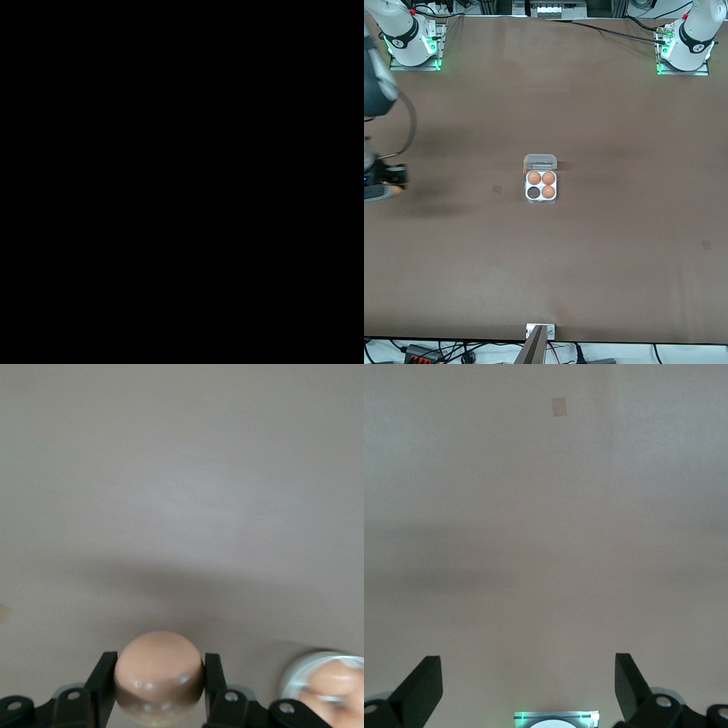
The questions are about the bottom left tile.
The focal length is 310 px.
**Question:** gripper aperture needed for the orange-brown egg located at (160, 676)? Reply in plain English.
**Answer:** That'd be about 3.9cm.

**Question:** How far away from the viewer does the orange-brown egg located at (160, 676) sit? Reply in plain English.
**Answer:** Depth: 12.6cm.

